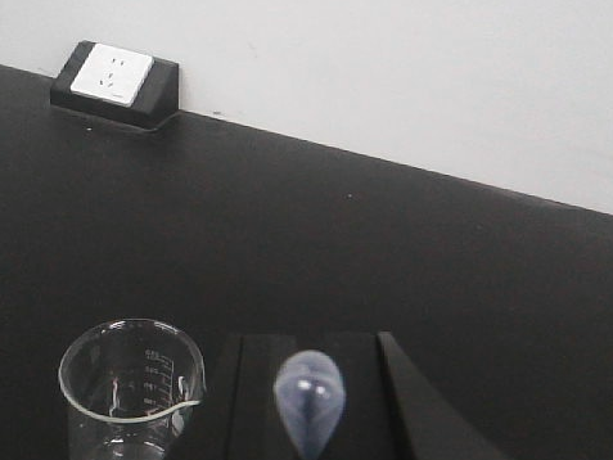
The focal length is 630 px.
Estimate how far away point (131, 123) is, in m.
0.83
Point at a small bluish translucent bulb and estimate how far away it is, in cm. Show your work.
Position in the image: (310, 392)
Edge pixels: (296, 353), (326, 443)
Span in pixels = √((326 - 296)² + (443 - 353)²) = 95 px
Real span ≈ 1.5 cm
Depth = focal length · real span / span in pixels = 630 · 1.5 / 95 = 9.9 cm
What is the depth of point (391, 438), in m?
0.09
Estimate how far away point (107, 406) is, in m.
0.38
